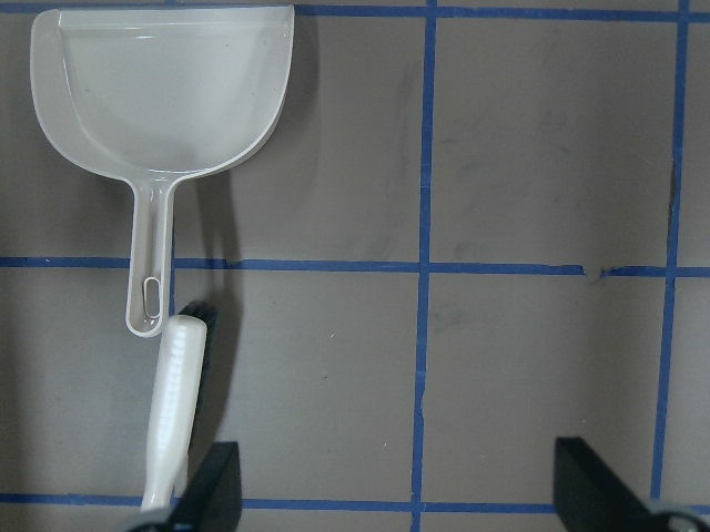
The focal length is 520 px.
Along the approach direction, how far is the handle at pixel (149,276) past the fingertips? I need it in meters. The handle at pixel (149,276): 0.259 m.
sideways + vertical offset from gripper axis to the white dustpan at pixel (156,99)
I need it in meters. The gripper should go 0.201 m left and 0.181 m up.
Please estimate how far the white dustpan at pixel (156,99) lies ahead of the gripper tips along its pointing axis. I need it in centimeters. Roughly 33.8 cm.
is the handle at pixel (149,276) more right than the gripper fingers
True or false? false
